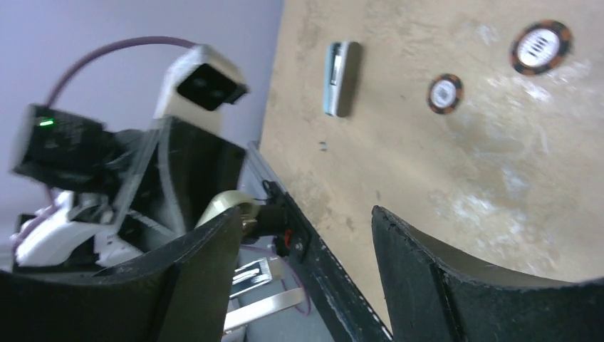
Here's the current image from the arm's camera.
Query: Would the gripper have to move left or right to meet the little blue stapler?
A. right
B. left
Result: A.
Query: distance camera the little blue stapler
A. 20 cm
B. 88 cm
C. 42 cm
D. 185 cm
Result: C.
